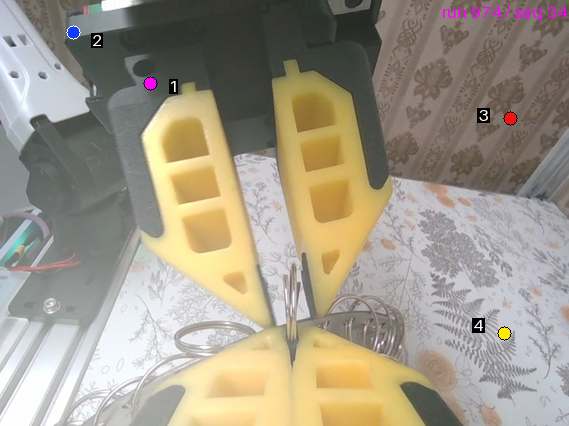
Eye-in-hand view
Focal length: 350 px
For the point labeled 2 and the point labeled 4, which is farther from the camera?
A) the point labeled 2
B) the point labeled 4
B
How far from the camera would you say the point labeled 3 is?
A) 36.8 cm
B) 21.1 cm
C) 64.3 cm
C
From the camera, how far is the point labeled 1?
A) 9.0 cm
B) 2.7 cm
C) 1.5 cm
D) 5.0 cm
A
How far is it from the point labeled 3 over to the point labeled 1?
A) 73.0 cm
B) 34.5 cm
A
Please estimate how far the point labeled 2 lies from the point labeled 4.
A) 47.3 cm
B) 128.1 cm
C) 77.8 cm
A
